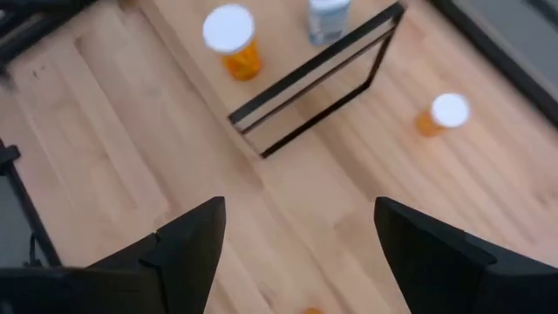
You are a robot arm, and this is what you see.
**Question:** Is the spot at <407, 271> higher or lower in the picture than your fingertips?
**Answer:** lower

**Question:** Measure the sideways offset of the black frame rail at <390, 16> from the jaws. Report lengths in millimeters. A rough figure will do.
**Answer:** right: 97

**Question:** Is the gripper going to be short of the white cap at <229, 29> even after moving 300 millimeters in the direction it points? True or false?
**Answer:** false

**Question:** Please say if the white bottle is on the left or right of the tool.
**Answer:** right

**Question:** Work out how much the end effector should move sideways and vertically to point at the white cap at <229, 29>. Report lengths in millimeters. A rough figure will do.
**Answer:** left: 52; up: 75

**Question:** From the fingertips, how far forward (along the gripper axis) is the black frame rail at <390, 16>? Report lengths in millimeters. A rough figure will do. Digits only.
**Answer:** 202

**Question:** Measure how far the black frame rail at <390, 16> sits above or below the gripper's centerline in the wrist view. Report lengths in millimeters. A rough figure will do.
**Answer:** up: 89

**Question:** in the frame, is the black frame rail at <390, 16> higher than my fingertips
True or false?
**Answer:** true

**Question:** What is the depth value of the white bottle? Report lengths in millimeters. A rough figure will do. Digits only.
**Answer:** 262

